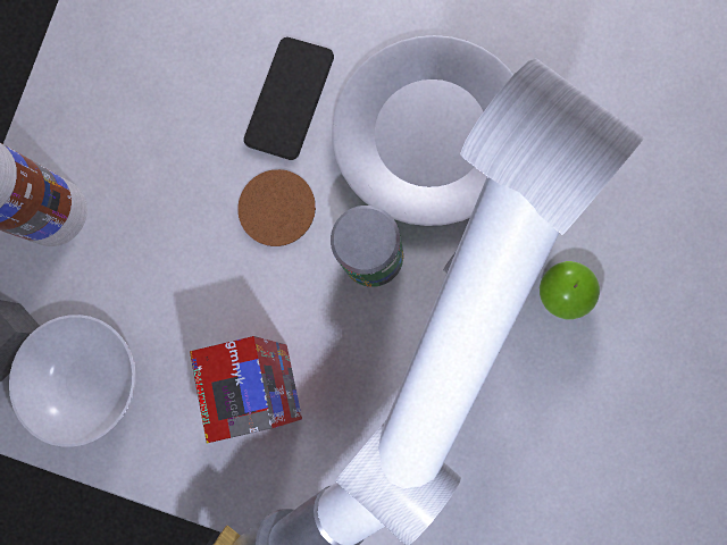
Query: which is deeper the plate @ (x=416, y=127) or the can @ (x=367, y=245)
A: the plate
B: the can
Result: A
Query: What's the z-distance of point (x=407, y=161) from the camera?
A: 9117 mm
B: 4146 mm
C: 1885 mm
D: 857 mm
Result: D
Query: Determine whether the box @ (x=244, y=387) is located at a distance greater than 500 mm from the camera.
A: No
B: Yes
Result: B
